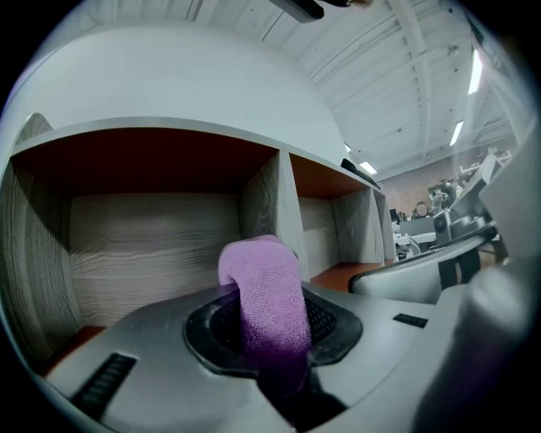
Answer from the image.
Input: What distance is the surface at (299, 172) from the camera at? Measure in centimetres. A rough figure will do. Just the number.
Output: 17
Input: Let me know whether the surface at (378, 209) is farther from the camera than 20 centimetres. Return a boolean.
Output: true
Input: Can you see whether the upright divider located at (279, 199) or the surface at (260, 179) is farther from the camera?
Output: surface at (260, 179)
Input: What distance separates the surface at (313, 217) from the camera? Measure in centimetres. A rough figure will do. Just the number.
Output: 33
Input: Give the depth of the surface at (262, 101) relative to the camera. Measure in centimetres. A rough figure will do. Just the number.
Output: 33
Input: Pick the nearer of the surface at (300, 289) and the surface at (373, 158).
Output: surface at (300, 289)
